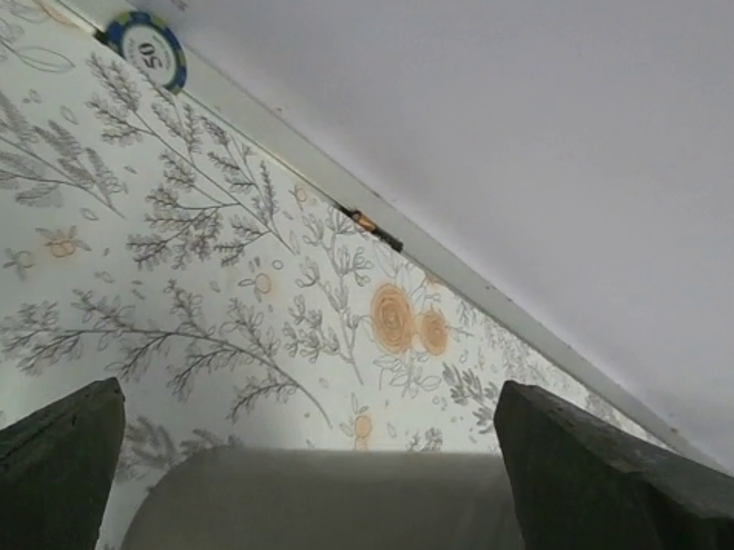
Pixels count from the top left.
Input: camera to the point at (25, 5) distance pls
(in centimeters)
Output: 23.2cm
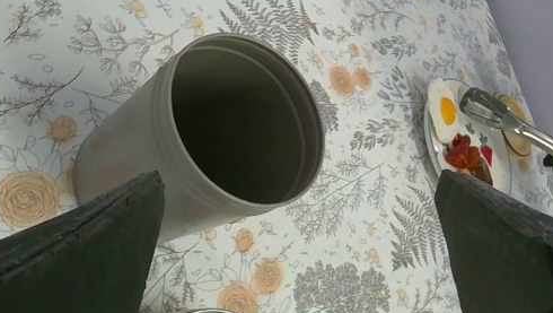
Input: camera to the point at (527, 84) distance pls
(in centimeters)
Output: 89.8cm
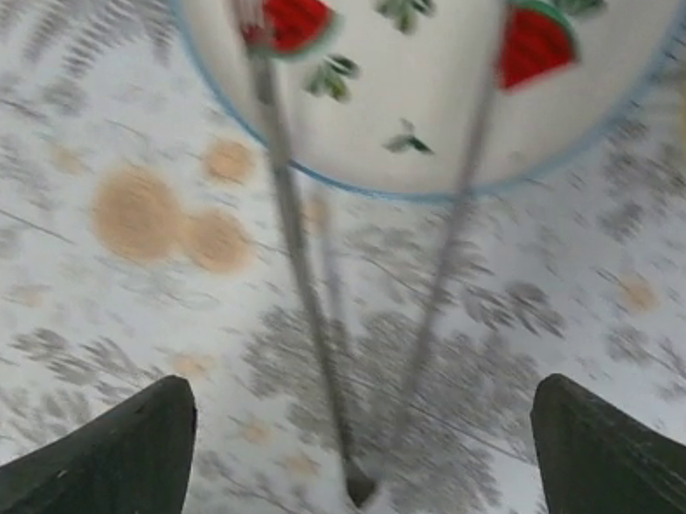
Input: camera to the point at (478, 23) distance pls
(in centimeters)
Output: 29.9cm
